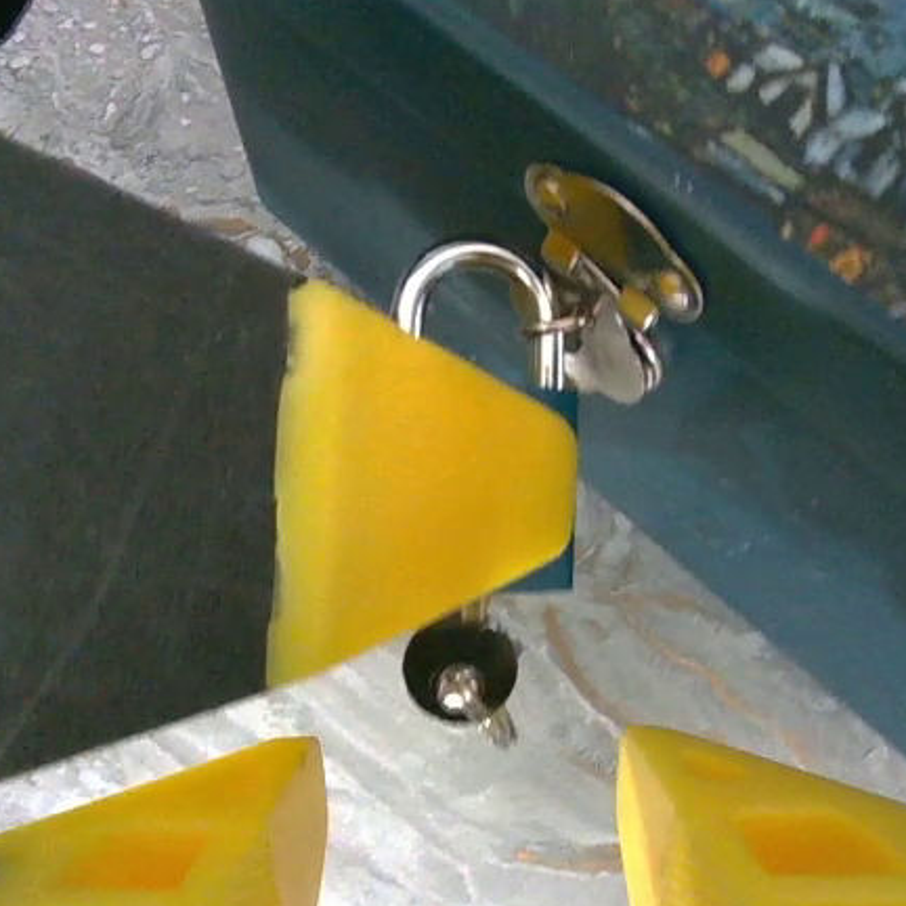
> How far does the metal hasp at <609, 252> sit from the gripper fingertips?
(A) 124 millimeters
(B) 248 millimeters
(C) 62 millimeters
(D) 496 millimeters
C
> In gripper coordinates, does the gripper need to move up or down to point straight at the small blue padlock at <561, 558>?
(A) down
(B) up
B
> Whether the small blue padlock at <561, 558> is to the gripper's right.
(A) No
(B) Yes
B
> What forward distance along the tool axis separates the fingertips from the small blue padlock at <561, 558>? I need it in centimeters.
1.3 centimeters
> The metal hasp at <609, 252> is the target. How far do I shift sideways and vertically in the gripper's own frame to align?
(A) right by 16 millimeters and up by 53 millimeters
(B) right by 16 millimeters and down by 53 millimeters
A
